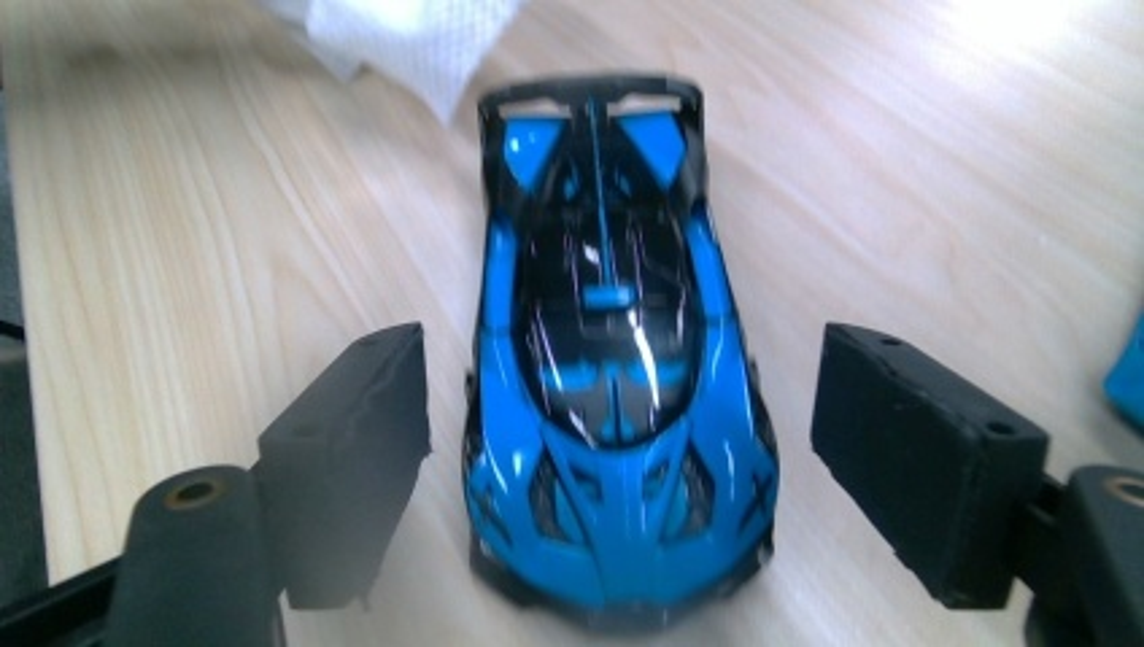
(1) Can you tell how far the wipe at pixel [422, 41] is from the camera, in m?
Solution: about 0.188 m
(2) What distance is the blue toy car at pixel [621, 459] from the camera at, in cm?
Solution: about 12.2 cm
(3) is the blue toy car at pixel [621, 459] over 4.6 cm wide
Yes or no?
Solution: yes
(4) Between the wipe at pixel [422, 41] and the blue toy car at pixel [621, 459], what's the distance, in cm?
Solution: about 14.8 cm
